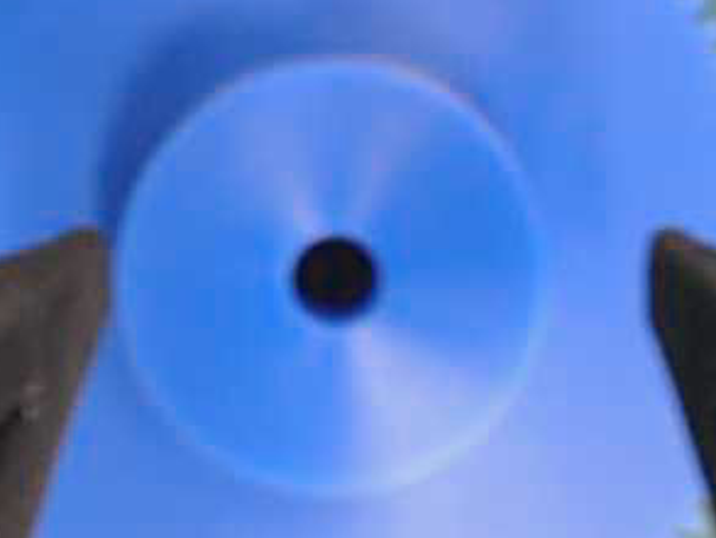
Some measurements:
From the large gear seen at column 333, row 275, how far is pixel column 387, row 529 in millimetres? 30 mm
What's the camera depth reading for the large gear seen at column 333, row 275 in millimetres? 176 mm
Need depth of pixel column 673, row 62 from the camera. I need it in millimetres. 177 mm
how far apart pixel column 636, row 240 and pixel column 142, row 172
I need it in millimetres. 57 mm
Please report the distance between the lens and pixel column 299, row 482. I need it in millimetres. 171 mm
